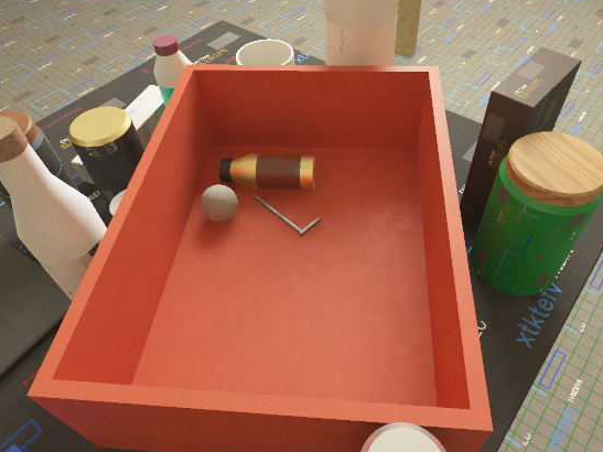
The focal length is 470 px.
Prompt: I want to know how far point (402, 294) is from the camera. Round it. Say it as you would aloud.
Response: forty-eight centimetres

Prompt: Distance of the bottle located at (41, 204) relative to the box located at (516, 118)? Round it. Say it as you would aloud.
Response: forty centimetres

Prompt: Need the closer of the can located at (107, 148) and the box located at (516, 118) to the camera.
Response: the box

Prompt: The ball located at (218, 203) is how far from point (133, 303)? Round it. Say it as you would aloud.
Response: fifteen centimetres

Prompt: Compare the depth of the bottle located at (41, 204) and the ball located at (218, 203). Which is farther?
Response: the ball

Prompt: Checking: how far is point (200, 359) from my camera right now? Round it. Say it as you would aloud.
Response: forty-five centimetres

